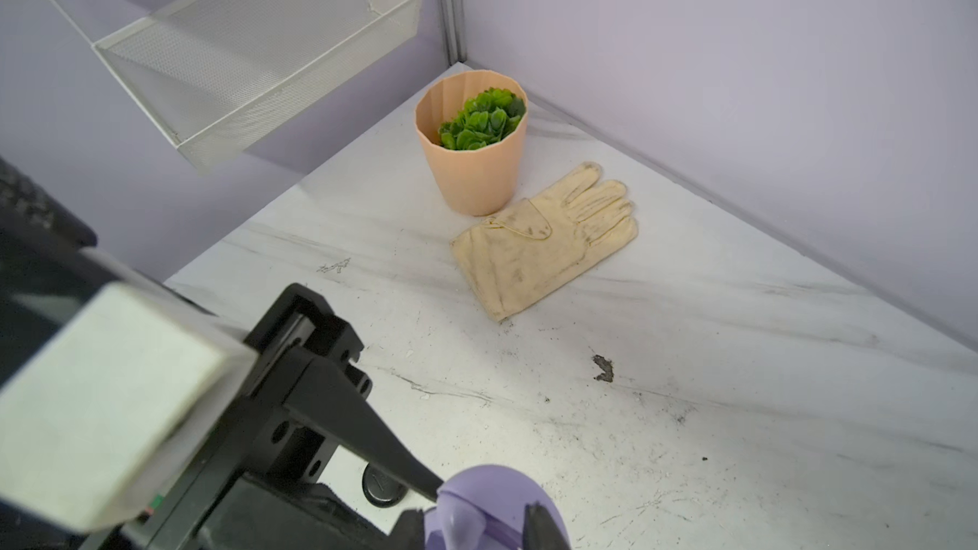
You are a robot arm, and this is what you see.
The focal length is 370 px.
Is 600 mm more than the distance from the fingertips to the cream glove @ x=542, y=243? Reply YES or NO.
YES
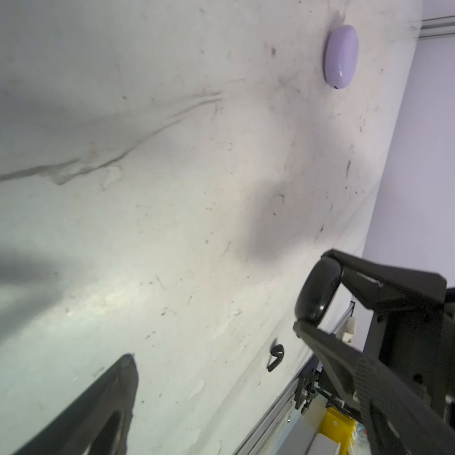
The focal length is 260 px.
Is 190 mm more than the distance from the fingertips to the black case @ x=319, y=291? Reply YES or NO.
YES
